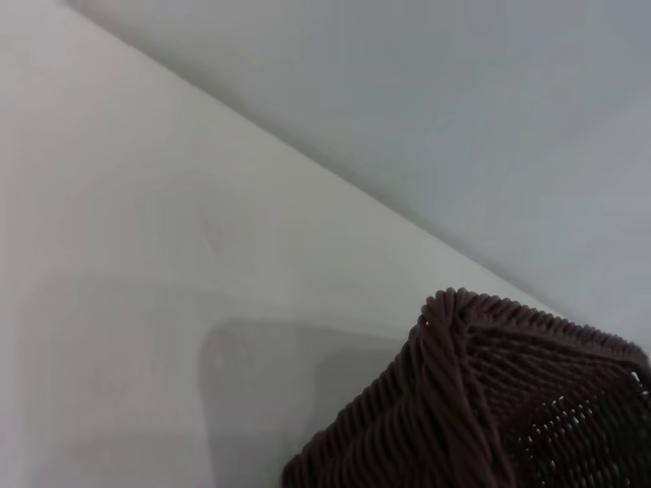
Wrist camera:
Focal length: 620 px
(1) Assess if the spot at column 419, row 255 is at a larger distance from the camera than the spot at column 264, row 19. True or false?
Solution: true
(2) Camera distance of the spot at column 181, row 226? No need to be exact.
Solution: about 30 centimeters
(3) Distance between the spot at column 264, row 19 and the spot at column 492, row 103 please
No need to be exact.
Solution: about 18 centimeters
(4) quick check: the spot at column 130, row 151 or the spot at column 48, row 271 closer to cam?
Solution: the spot at column 48, row 271
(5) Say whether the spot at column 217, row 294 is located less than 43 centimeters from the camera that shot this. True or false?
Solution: true
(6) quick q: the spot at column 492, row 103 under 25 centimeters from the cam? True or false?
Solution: false
